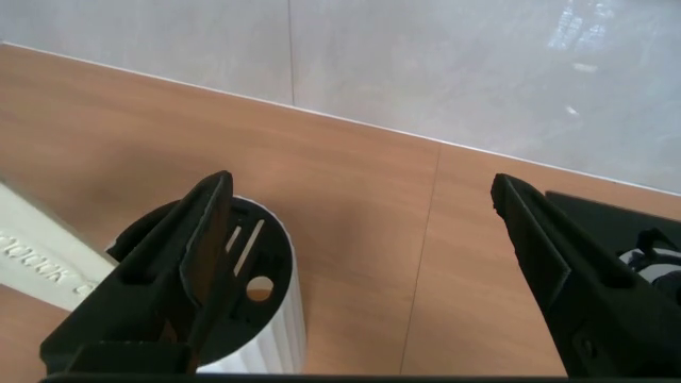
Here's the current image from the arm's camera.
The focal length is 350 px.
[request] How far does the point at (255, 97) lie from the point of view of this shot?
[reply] 726mm.
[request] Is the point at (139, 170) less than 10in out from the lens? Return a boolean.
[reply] False
